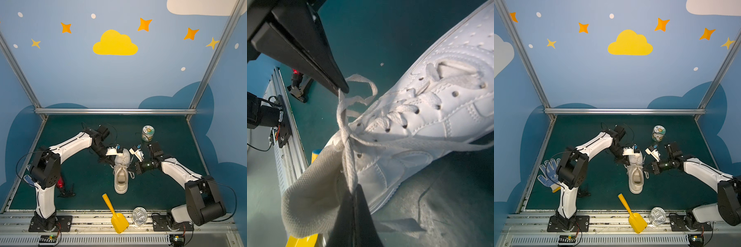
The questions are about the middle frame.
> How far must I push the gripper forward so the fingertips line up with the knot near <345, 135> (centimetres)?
2 cm
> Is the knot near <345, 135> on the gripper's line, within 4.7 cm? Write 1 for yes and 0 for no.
1
